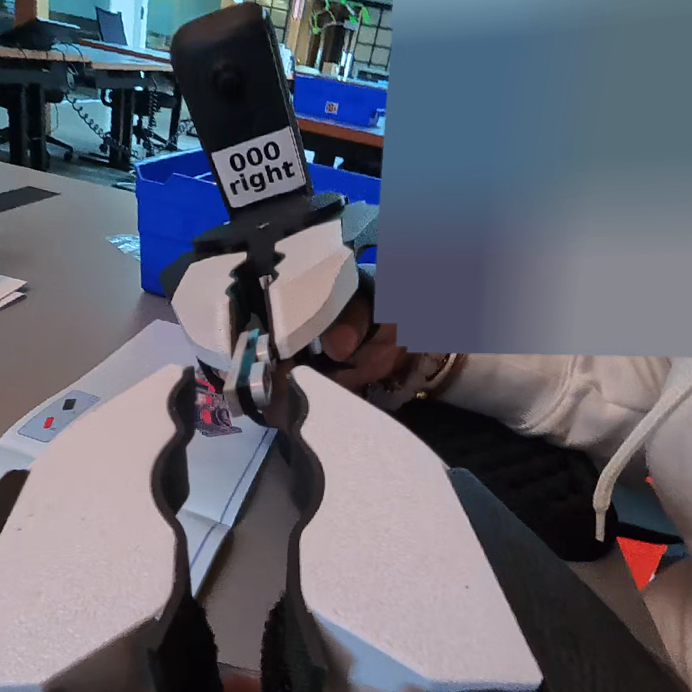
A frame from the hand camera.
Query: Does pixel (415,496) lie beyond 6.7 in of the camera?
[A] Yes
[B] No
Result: B
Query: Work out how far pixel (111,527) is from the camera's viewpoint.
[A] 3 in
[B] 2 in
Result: A
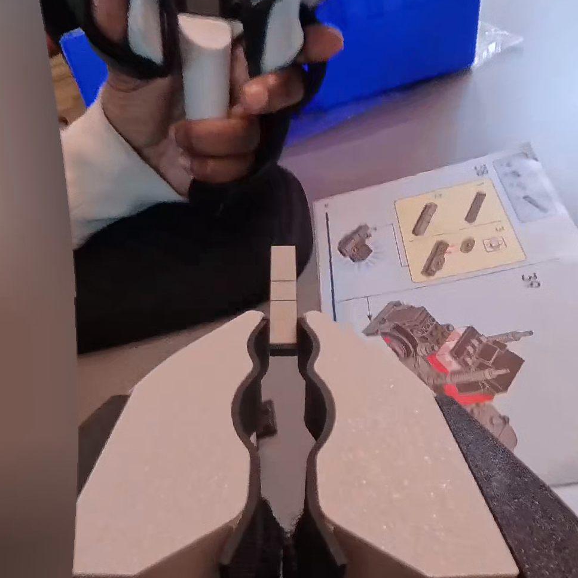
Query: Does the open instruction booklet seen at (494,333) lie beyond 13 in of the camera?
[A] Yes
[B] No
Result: B
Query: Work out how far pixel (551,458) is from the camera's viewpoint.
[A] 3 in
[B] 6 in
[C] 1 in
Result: B
